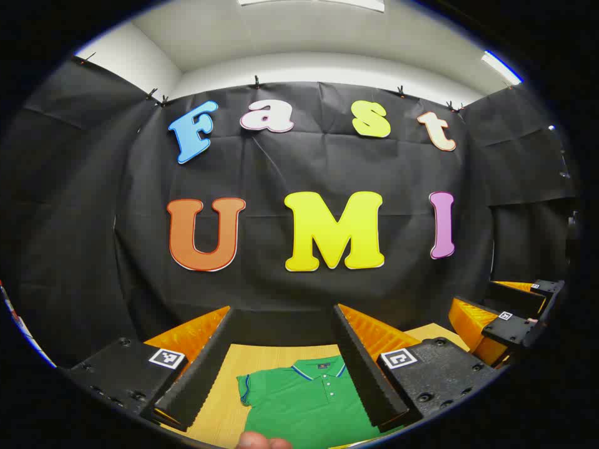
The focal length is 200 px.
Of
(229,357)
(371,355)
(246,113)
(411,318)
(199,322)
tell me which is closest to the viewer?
(371,355)

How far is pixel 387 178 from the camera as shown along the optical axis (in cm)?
68.9

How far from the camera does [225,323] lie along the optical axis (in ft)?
0.38

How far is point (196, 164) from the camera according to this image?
69.2 centimetres

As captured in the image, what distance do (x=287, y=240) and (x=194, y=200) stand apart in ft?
1.25

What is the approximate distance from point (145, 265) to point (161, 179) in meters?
0.41

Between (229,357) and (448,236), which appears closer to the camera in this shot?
(229,357)

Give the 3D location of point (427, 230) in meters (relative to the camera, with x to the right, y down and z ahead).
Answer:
(0.476, 0.023, 0.630)

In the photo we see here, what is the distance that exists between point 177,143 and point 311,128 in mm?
600

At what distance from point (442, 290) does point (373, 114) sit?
93.2 cm

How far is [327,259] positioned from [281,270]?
6.11 inches

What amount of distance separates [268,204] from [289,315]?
435mm

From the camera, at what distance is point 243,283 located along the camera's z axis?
61.6cm

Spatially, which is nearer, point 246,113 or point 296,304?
point 296,304

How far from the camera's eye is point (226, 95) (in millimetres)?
755

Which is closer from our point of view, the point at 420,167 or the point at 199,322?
the point at 199,322

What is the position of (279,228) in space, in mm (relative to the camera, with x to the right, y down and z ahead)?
(-65, 15, 654)

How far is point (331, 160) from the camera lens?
708 millimetres

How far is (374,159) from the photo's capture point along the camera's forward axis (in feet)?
2.34

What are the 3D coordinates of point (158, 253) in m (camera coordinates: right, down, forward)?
(-0.514, 0.120, 0.593)

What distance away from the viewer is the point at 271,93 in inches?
30.01

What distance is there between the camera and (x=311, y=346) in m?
0.58

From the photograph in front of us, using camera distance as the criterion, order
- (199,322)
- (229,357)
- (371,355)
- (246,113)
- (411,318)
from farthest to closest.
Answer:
1. (246,113)
2. (411,318)
3. (229,357)
4. (199,322)
5. (371,355)
